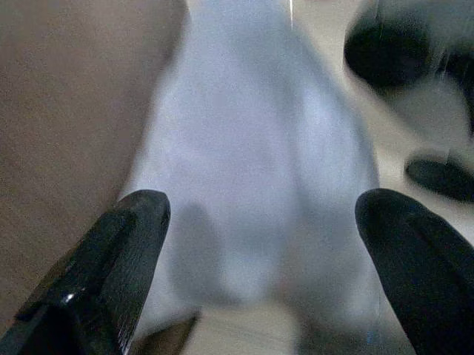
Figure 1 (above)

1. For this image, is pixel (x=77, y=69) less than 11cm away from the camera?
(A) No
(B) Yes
(A)
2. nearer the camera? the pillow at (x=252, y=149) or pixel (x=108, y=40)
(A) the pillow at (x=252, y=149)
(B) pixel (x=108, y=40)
(A)
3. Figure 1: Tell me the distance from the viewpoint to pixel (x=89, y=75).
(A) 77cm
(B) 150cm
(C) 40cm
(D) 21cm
(D)
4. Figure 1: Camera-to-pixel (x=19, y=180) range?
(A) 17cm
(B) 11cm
(A)
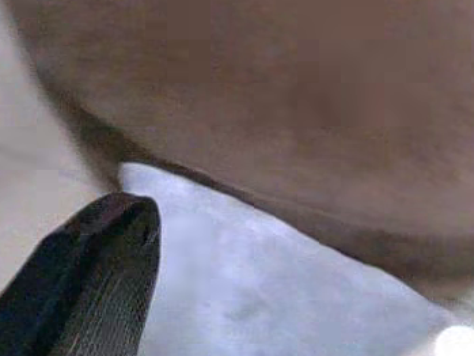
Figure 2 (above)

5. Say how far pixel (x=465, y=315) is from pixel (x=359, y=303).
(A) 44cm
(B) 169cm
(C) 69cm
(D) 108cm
(A)
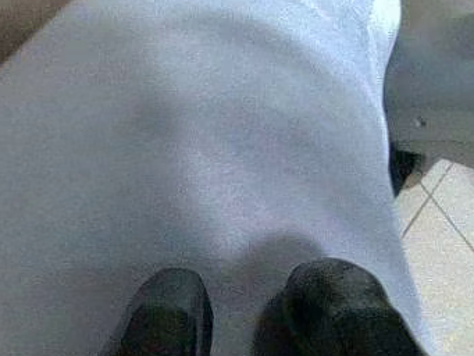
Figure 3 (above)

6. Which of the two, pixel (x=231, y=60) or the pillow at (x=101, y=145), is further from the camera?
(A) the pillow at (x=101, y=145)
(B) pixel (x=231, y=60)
(B)
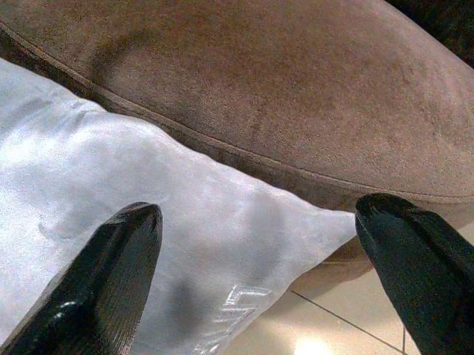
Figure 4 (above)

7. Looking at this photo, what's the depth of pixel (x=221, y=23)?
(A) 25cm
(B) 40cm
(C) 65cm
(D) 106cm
(A)
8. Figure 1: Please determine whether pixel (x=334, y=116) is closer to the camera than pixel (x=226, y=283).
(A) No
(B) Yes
(A)
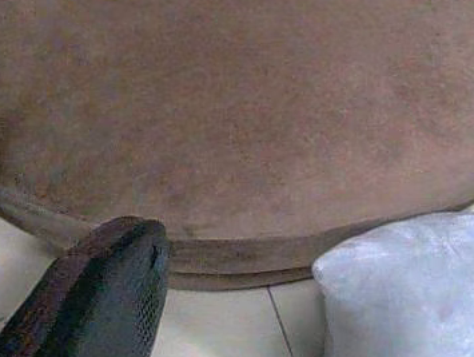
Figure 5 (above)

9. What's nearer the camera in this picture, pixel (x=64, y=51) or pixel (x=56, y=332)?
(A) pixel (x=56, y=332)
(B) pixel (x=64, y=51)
(A)
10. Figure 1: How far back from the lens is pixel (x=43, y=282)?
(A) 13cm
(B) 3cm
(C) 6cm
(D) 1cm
(C)
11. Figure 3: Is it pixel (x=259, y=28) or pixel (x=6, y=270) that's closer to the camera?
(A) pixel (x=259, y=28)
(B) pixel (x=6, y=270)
(B)
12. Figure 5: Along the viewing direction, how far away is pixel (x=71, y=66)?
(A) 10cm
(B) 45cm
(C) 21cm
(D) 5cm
(B)
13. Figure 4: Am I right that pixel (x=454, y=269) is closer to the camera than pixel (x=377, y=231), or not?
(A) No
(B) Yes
(B)
